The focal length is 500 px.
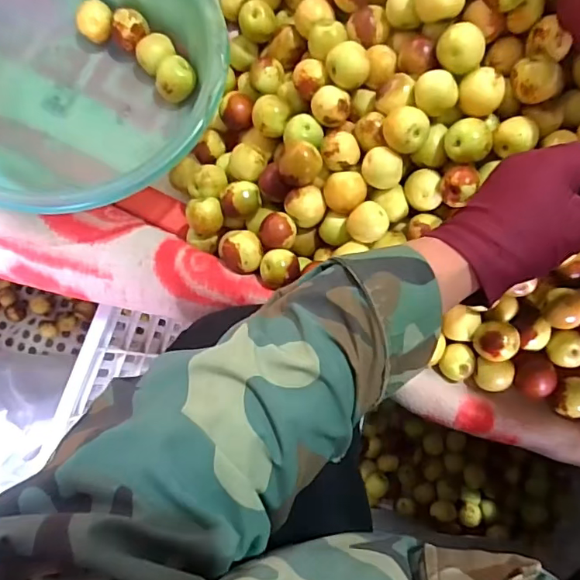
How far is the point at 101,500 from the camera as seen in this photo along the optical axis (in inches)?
9.33

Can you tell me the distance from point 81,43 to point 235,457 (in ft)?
1.505

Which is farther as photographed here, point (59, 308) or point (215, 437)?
point (59, 308)

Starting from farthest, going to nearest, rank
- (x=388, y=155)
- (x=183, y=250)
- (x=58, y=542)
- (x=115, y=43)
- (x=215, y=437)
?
(x=115, y=43) → (x=183, y=250) → (x=388, y=155) → (x=215, y=437) → (x=58, y=542)

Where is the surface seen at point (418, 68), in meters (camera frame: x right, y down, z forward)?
(0.101, -0.173, 0.396)

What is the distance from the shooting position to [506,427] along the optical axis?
0.411 metres

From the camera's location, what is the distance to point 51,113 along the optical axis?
0.501 metres

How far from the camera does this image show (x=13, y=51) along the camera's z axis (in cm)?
49.0

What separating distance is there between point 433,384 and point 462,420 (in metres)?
0.040

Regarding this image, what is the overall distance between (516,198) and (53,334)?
71.2 cm

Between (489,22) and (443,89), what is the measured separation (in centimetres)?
6.2

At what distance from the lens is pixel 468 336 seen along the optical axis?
417 millimetres

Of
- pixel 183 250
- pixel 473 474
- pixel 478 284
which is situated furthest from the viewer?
pixel 473 474

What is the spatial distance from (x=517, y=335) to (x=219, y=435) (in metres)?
0.265

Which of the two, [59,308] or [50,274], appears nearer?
[50,274]

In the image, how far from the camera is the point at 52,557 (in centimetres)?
19.6

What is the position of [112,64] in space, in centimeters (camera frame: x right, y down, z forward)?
(-17.6, -22.3, 51.2)

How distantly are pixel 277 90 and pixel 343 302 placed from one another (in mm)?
246

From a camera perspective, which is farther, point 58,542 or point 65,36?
point 65,36

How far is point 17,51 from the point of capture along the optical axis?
0.492 m

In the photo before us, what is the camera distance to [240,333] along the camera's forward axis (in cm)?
29.1

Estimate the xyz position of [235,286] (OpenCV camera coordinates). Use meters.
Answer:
(-0.046, -0.002, 0.429)

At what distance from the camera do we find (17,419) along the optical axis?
1.645 ft
